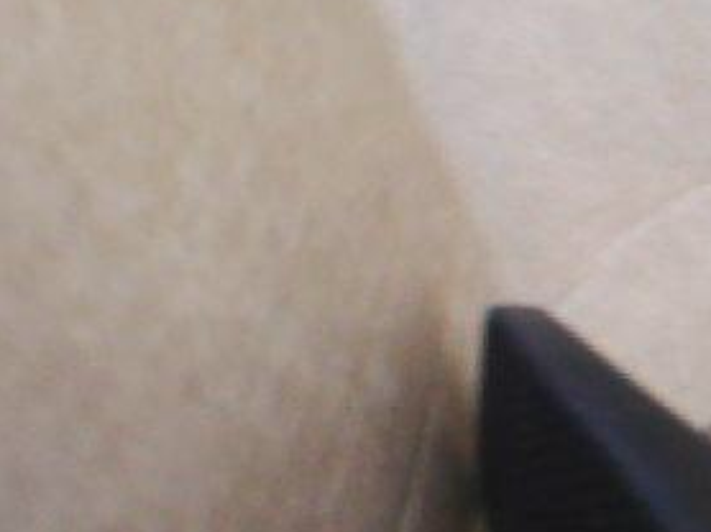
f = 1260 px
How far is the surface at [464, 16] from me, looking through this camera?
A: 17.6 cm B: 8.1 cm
A: 17.6 cm
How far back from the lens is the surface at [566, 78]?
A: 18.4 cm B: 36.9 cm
A: 18.4 cm
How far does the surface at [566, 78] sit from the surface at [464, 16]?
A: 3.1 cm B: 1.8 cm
B: 1.8 cm
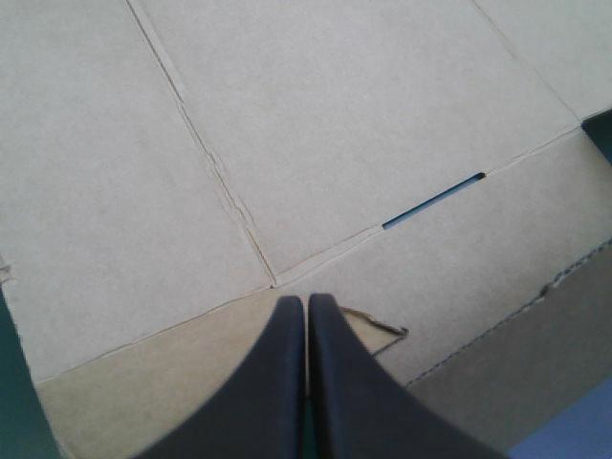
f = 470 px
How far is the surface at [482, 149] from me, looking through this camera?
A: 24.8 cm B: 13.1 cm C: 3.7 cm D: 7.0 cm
A: 24.8 cm
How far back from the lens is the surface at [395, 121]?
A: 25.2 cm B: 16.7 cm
A: 25.2 cm
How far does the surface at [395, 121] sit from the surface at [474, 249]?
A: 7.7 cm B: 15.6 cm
A: 7.7 cm
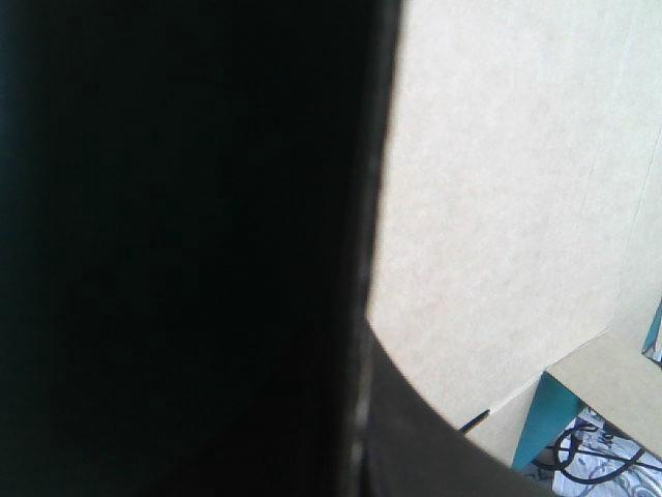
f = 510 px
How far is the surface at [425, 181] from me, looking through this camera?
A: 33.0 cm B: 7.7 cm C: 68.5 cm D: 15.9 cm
D: 15.9 cm
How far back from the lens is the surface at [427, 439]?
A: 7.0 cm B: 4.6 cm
A: 7.0 cm
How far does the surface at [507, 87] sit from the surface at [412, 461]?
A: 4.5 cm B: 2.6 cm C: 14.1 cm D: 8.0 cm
C: 14.1 cm
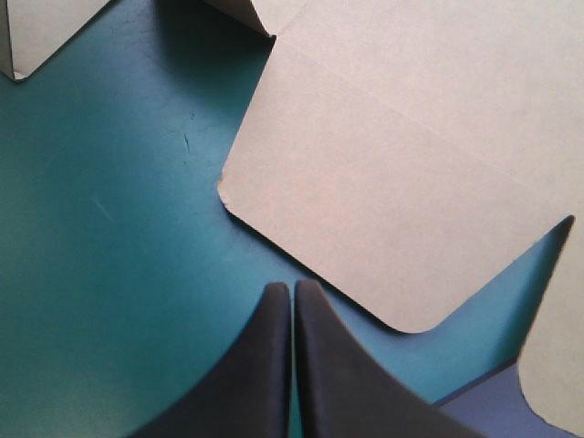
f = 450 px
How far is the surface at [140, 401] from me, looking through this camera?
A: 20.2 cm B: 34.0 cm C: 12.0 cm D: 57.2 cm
A: 20.2 cm
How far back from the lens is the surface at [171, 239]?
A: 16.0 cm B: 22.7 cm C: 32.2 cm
B: 22.7 cm
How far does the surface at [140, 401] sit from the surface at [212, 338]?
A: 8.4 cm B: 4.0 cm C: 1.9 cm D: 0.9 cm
B: 4.0 cm
